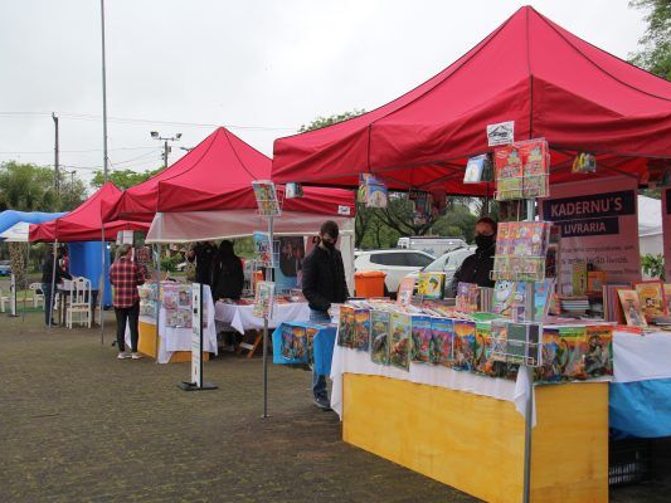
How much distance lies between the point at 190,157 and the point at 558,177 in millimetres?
6384

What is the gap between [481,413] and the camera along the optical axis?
455cm

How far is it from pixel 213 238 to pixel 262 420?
13.6 ft

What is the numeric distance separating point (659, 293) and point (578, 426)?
1513 millimetres

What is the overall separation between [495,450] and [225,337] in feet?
27.4

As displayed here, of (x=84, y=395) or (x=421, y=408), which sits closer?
(x=421, y=408)

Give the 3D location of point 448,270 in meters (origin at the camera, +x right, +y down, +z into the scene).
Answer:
(2.92, 0.50, 19.00)

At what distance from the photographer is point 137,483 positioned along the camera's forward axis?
514 centimetres

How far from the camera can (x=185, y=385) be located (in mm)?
8648

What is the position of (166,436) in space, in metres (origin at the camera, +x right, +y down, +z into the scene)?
(-1.48, 1.63, 6.44)

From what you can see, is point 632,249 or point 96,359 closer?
point 632,249

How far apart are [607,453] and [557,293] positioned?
200cm

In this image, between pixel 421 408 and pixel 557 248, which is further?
pixel 557 248

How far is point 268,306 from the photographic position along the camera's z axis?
7010 mm

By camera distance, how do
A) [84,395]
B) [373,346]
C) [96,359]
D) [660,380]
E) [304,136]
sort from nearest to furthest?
[660,380], [373,346], [304,136], [84,395], [96,359]

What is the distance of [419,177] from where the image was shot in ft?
25.4

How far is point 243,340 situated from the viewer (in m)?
12.2

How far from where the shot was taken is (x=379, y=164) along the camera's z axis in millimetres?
5589

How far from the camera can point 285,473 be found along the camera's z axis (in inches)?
209

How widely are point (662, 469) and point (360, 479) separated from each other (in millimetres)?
2202

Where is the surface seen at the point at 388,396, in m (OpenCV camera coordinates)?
(0.40, 1.09, 5.52)

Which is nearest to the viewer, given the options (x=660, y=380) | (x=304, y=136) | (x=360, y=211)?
(x=660, y=380)

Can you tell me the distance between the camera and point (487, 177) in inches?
181
